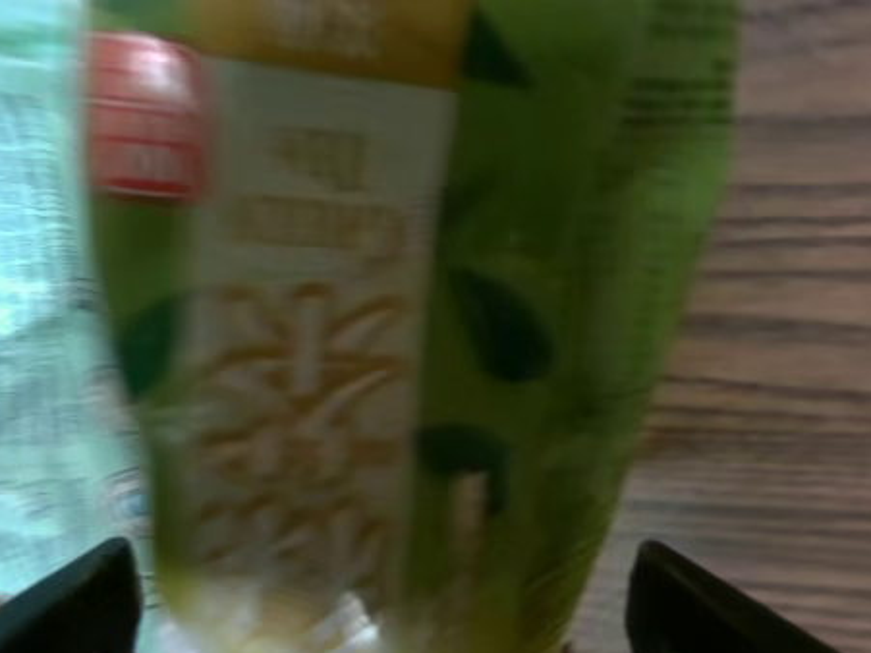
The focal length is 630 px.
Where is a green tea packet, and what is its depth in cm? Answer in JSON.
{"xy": [400, 225], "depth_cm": 7.7}
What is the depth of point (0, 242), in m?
0.090
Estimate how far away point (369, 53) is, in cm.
7.1
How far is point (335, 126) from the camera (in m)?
0.073
